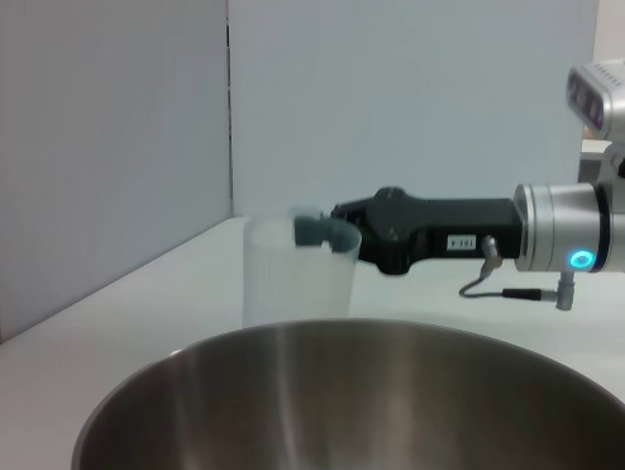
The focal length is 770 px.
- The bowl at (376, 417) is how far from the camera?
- Approximately 405 millimeters.
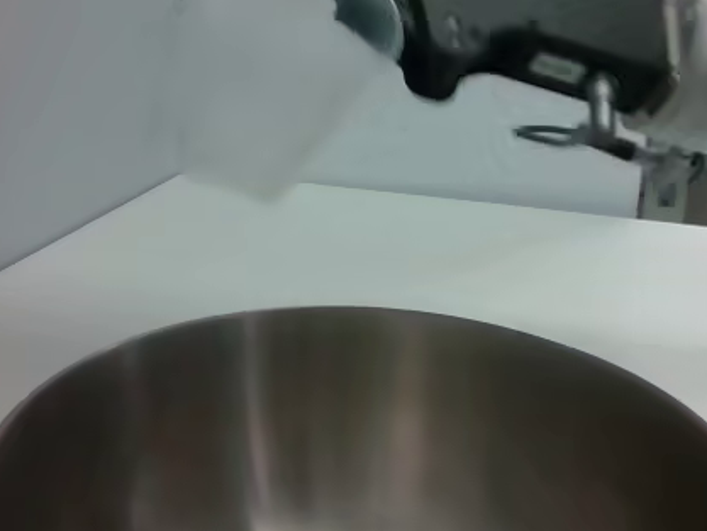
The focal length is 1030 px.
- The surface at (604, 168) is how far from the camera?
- Approximately 834 millimeters.
